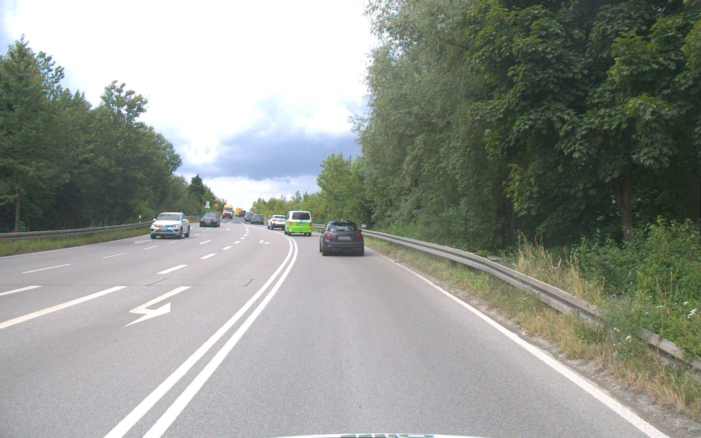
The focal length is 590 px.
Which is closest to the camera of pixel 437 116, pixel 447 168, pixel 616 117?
pixel 616 117

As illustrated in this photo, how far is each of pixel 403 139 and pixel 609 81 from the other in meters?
14.6

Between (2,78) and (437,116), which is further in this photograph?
(2,78)

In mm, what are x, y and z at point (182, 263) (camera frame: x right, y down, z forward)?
(-5926, 1569, 20049)

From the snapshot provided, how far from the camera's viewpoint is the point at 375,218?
45.2m

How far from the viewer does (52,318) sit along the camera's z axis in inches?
350

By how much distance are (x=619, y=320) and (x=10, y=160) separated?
99.4ft

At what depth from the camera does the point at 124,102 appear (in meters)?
47.2

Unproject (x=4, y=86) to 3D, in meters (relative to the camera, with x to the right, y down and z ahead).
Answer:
(-20.02, -7.00, 33.54)

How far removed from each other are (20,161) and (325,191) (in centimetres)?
3306

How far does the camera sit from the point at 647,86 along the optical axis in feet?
37.8

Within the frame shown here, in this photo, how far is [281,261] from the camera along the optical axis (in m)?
21.2

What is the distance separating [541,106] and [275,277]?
7.71 meters

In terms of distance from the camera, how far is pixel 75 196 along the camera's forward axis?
1954 inches

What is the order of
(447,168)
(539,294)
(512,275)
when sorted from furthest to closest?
1. (447,168)
2. (512,275)
3. (539,294)

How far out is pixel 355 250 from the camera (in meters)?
23.5

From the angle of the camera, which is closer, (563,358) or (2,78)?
(563,358)

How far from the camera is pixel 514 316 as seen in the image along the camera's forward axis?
8.92 metres

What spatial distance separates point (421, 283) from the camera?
14434 millimetres

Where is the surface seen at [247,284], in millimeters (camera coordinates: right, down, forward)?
(-2536, 1529, 13765)

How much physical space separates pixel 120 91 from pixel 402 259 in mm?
34992

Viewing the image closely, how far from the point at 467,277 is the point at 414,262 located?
18.7ft
